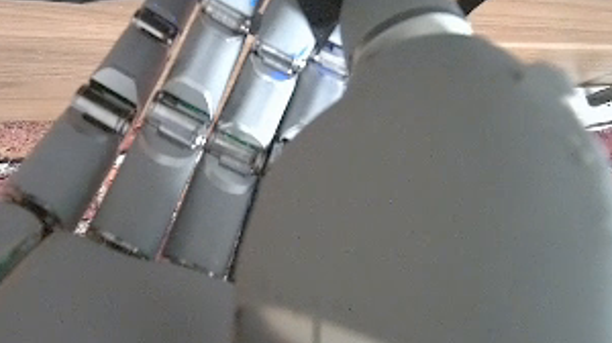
shallower of the point at (39, 1) and the point at (29, 105) ... point at (39, 1)
the point at (39, 1) / the point at (508, 9) distance (cm) ... 40.5
camera-nearest of the point at (574, 72) and the point at (35, 103) ... point at (35, 103)
